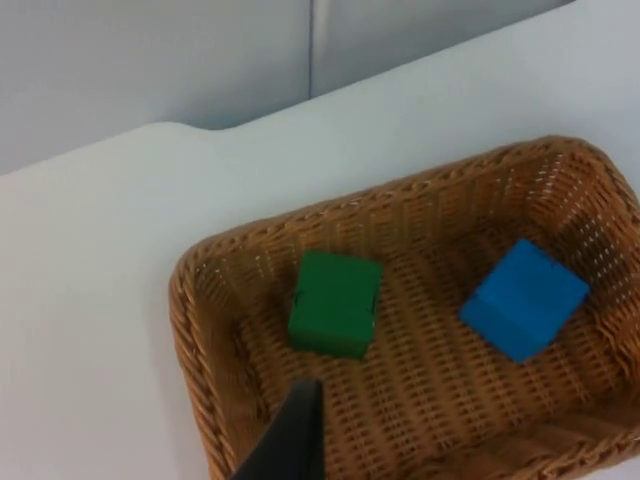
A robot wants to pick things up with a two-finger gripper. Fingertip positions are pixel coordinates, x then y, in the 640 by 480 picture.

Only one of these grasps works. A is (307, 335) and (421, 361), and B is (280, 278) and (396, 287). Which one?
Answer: B

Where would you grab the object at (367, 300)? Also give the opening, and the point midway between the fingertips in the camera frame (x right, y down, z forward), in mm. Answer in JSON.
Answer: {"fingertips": [[278, 299], [389, 321]], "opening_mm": 71, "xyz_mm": [6, 37, 385]}

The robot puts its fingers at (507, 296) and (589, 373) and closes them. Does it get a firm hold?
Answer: No

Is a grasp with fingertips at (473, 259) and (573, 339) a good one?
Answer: Yes

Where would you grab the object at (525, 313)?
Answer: [[470, 269], [564, 342]]

